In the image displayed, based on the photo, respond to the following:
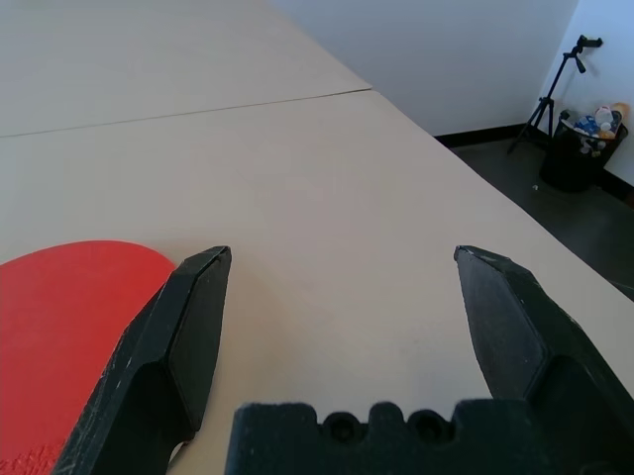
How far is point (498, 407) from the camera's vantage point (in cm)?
6.1

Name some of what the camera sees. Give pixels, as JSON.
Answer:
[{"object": "bin", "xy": [580, 148]}]

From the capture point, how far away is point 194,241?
0.270 metres

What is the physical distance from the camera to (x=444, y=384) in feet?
0.610

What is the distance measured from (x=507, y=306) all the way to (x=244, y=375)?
13.9 centimetres

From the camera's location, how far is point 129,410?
0.225ft

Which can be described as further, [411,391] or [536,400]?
[411,391]

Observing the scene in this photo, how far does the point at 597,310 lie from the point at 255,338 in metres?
0.192

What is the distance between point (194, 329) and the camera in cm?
9.1

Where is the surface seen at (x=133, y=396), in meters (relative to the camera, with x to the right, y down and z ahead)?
(-0.032, 0.029, 0.070)

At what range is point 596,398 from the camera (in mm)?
68

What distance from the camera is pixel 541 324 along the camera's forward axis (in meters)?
0.082

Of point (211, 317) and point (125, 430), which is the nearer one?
point (125, 430)

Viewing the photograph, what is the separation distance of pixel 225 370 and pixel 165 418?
0.118 metres

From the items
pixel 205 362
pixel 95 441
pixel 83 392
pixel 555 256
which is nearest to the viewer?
pixel 95 441

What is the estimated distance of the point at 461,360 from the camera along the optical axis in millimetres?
195

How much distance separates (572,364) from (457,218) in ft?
0.730

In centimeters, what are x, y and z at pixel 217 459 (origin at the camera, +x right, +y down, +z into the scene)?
(-3.9, 9.4, 16.3)
